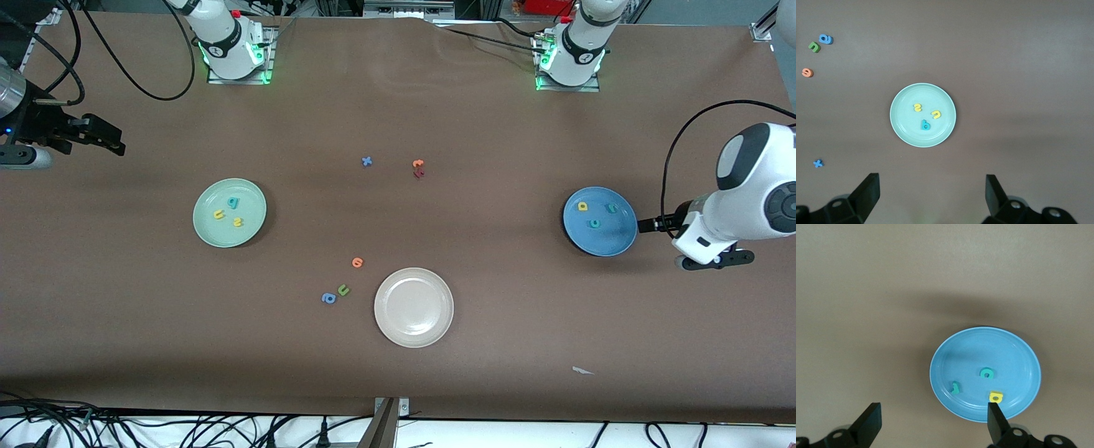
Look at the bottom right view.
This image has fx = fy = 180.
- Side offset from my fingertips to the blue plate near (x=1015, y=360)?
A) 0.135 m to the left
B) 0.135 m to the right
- B)
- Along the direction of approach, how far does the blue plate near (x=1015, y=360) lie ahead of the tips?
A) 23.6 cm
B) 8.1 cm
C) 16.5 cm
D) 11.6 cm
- C)
